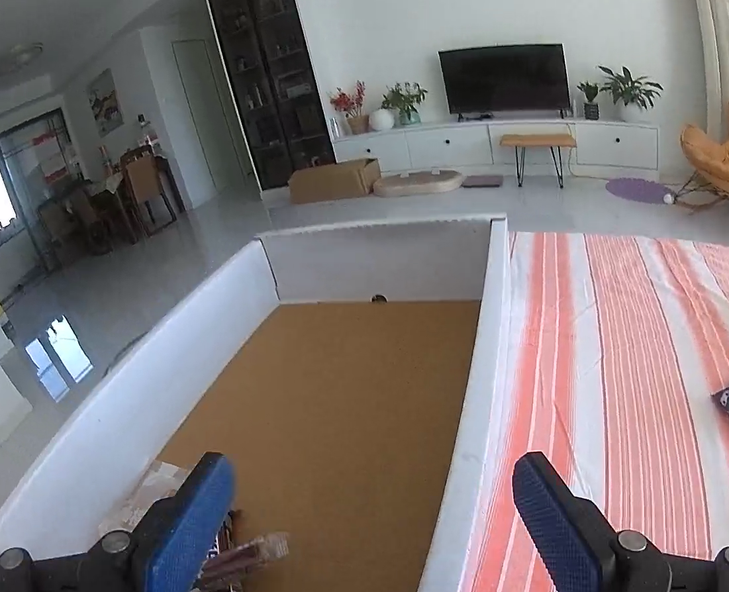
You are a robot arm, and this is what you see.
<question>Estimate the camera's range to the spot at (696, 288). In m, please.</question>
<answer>0.38</answer>
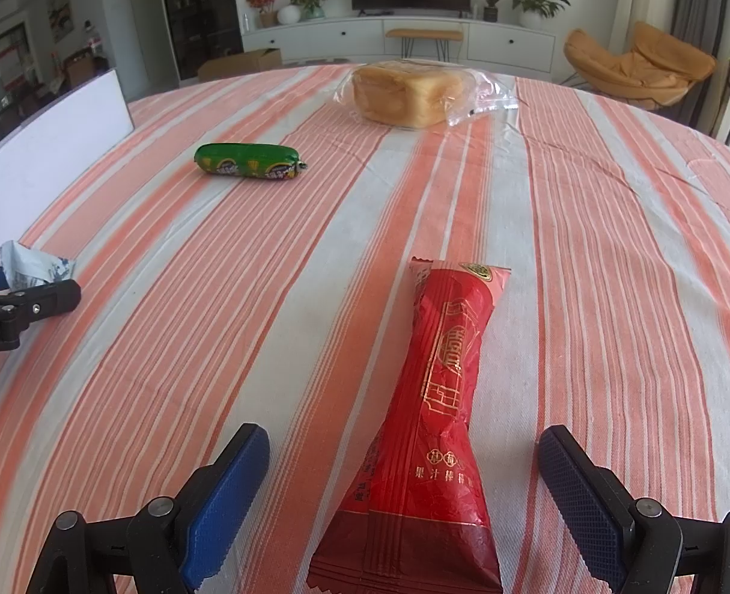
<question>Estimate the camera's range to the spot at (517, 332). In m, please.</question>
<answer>0.14</answer>
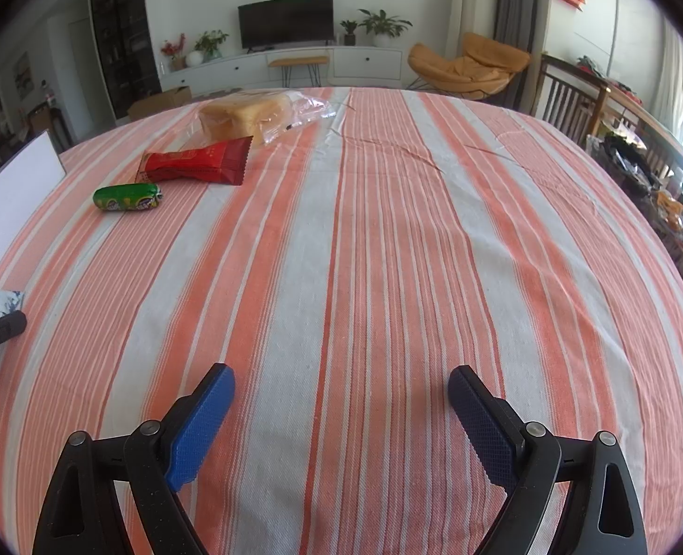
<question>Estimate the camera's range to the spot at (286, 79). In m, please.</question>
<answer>2.11</answer>
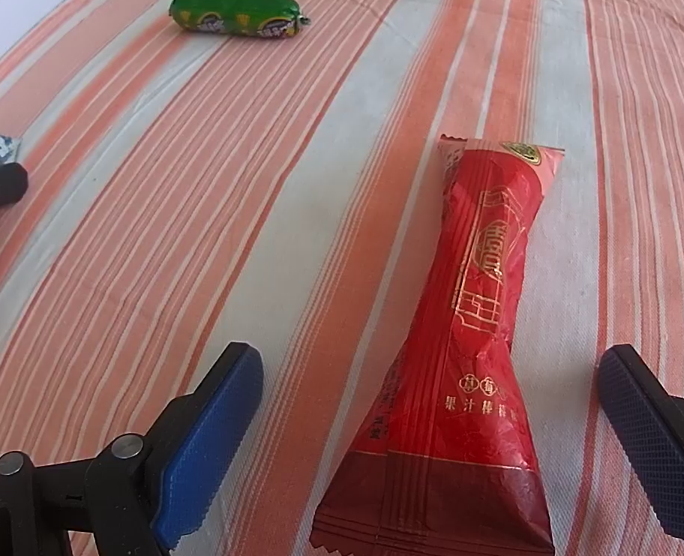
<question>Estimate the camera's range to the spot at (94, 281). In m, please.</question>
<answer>0.15</answer>
